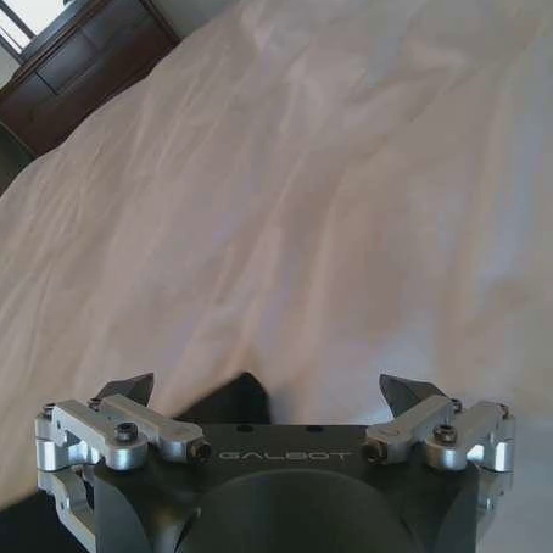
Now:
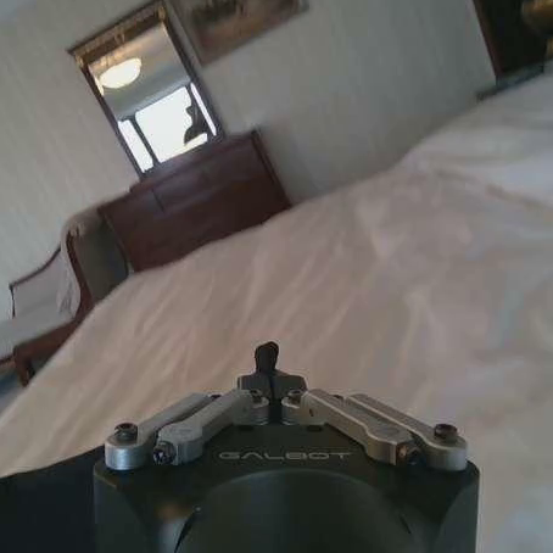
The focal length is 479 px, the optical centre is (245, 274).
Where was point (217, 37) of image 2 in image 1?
out of view
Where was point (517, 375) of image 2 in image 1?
[395, 103]
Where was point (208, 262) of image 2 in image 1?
[99, 121]
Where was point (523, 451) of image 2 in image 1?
[400, 168]
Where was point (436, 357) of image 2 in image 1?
[316, 118]
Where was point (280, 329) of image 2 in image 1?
[166, 153]
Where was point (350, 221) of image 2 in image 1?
[233, 30]
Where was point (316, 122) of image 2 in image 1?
out of view
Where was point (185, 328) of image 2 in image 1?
[76, 187]
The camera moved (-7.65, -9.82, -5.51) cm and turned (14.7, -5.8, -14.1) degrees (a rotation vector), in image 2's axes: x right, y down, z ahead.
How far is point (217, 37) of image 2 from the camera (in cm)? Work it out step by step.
In image 1: out of view, so can't triangulate
Estimated depth ≈ 320.8 cm
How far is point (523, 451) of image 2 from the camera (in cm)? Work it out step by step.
In image 1: (400, 168)
Lens distortion: small
Without the rotation = (400, 168) rotated by (-14.7, 5.8, 14.1) degrees = (460, 338)
Disparity in y = 338 − 451 = -113 px
Pixels from centre = 338 − 274 = 64 px
Depth = (focal length × move down − pixels from centre × move ahead) ÷ disparity = (479 × (-9.82) − 64 × (-5.51)) ÷ (-113) = (-4703.78 − (-352.64)) ÷ (-113) = -4351.14 ÷ (-113) = 38.5 cm
